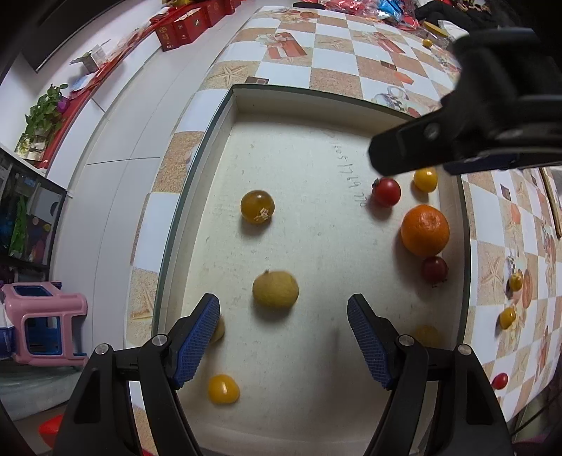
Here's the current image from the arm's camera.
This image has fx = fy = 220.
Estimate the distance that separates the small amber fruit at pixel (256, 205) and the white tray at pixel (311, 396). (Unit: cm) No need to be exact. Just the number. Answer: 14
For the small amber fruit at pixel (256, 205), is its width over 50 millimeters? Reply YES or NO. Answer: NO
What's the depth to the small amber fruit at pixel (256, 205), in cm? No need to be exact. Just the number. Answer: 14
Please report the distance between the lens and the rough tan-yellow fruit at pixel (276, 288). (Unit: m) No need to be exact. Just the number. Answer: 0.12
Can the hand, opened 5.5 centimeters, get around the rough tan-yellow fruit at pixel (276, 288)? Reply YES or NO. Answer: YES
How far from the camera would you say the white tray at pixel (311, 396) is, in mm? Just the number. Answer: 127
